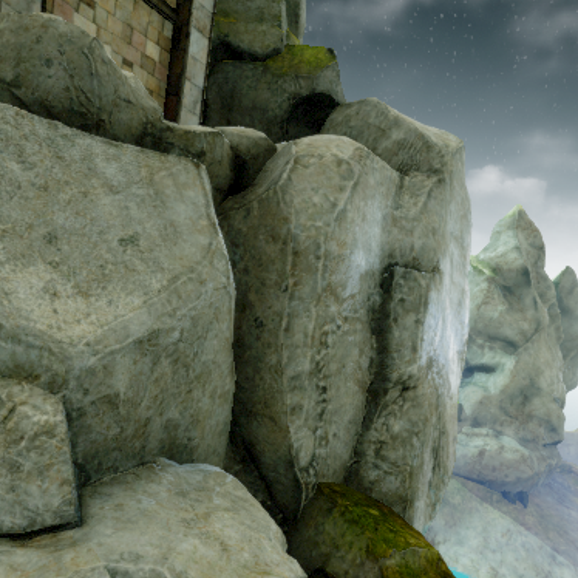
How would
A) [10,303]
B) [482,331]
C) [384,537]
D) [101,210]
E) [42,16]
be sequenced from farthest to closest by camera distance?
[482,331] → [384,537] → [42,16] → [101,210] → [10,303]

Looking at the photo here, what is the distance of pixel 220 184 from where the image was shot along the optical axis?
957 centimetres

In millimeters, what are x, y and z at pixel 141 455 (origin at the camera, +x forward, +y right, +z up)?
(6158, -1910, -2172)

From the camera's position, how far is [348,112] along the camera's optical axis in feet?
45.9

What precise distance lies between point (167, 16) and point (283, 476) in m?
10.2

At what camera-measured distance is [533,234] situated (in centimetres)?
5928

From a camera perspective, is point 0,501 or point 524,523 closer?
point 0,501

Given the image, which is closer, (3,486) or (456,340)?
(3,486)

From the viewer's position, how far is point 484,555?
3869 cm

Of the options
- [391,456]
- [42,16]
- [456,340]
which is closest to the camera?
[42,16]

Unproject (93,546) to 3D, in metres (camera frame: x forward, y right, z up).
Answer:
(4.34, -1.83, -2.42)

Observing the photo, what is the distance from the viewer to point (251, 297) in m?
8.85

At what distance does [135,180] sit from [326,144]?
4.03 m

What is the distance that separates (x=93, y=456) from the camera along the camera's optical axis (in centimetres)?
550

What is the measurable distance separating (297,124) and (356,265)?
7598mm

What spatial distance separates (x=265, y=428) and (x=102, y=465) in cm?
373

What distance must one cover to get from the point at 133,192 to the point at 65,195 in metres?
0.89

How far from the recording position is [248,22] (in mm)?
15458

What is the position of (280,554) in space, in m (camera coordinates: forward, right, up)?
(5.31, -0.09, -3.06)

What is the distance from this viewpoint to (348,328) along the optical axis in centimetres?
954

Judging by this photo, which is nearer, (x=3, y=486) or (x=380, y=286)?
(x=3, y=486)

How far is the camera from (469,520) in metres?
41.4

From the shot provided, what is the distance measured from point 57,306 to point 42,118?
256 cm
